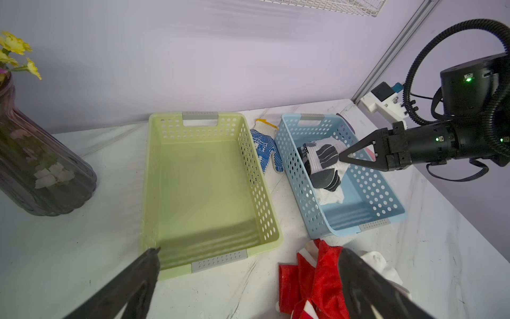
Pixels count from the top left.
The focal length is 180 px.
approach-axis distance from the jaw tips to the green basket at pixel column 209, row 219 = 20 cm
lateral correction for the green basket = left
